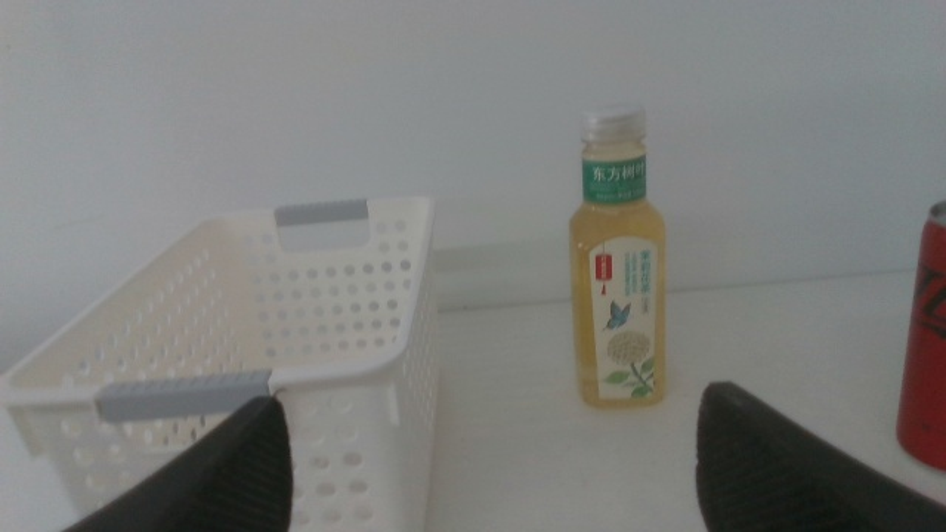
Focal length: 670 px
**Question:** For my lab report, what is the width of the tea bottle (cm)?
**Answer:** around 5.7 cm

